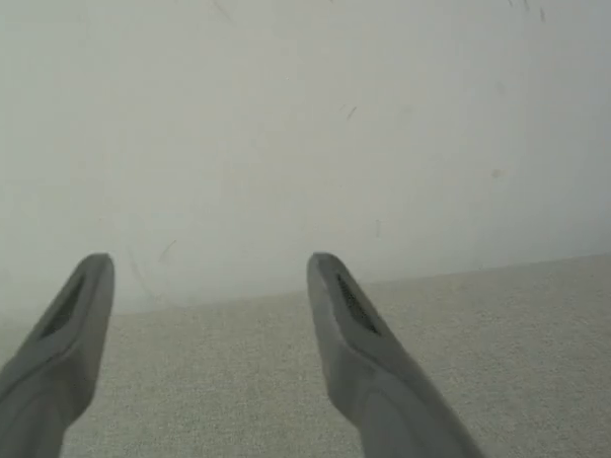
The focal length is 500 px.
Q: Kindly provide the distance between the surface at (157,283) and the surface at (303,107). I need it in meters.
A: 0.237 m
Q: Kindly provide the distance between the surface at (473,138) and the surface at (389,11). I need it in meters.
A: 0.156 m
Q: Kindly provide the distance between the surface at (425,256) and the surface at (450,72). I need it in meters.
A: 0.198 m
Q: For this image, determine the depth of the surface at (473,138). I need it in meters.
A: 0.520 m
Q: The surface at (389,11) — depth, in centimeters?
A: 44.5 cm
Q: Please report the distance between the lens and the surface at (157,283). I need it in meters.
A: 0.516 m
